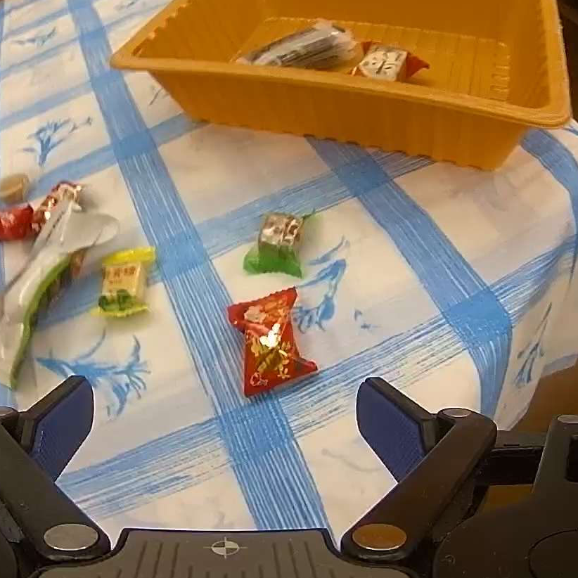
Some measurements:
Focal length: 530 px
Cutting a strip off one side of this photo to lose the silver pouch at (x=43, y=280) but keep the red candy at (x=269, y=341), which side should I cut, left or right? Left.
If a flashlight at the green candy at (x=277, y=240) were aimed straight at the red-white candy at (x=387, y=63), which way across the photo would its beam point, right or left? Right.
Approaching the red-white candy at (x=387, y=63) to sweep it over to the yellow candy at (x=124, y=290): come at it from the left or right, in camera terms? Right.
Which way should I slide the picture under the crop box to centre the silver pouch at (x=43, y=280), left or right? Right.
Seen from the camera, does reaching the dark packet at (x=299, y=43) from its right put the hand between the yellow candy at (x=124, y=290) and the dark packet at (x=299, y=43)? No.
